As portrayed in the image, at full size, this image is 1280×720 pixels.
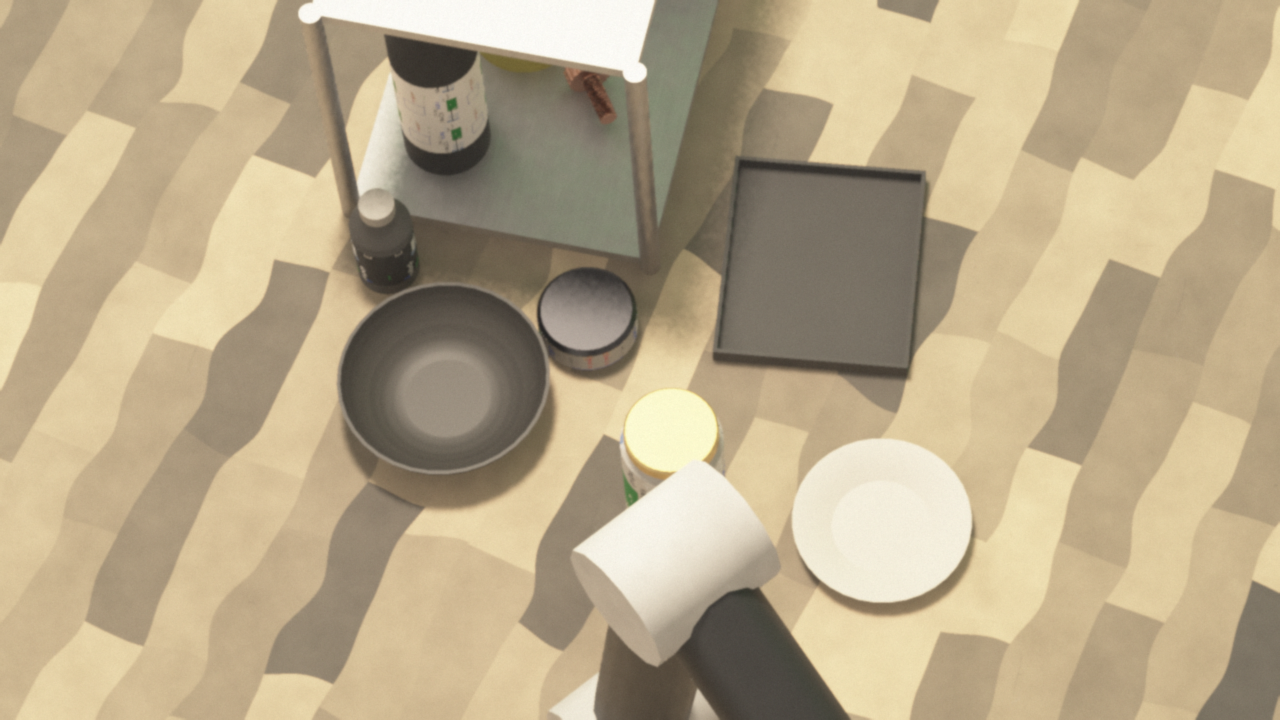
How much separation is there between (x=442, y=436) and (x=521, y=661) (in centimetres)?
21.4

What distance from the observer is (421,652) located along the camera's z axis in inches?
132.97

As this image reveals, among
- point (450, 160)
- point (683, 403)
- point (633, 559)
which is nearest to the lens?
point (633, 559)

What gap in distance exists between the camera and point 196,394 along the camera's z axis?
11.452ft

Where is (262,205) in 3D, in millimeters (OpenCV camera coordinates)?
(-327, -134, 3569)

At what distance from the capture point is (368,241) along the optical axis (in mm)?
3452

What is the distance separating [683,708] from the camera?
3.09 metres

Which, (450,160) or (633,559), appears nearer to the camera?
(633,559)

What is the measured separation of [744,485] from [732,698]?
0.64 metres

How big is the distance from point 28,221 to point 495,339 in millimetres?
429

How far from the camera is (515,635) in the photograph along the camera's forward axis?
338.1cm

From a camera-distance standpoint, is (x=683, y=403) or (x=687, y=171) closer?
(x=683, y=403)

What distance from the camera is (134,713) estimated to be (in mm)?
3364

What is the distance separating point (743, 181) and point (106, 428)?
23.06 inches

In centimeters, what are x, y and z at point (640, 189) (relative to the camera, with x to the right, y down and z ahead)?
(0.0, -14.0, 338.8)

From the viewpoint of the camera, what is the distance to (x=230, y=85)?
11.889 feet

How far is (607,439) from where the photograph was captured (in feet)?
11.34
